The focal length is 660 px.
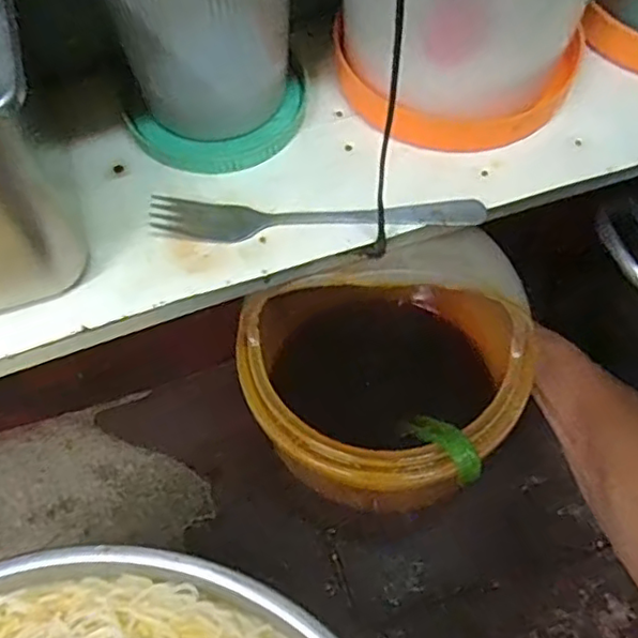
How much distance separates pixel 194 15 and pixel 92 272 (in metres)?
0.14

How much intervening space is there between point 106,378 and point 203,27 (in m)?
0.46

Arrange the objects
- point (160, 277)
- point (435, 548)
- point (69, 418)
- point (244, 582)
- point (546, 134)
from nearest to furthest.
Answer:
point (160, 277) < point (546, 134) < point (244, 582) < point (435, 548) < point (69, 418)

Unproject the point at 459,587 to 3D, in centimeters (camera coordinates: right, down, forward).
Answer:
(12.5, 23.8, 58.8)

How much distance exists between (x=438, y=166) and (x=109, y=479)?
44.8 centimetres

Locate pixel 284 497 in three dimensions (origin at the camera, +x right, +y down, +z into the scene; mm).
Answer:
(-33, 168, 622)

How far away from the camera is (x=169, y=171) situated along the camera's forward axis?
1.201 feet

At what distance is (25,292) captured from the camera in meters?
0.32

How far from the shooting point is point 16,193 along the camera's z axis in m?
0.26

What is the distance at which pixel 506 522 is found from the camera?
1.959 ft

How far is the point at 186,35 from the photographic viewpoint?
0.29m

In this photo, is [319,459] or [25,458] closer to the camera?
[319,459]

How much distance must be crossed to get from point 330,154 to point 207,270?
0.10 m

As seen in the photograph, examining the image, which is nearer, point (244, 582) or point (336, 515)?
point (244, 582)

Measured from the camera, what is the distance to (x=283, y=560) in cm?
60.1

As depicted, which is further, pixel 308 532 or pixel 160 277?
pixel 308 532

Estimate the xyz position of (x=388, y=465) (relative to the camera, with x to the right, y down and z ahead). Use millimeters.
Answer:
(43, 90, 410)

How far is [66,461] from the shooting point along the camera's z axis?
2.118 ft

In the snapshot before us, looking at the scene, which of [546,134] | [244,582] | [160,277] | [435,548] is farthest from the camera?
[435,548]

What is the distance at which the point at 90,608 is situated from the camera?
16.82 inches

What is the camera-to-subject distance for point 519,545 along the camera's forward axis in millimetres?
590

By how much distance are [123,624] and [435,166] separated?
342 millimetres

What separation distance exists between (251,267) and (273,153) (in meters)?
0.07
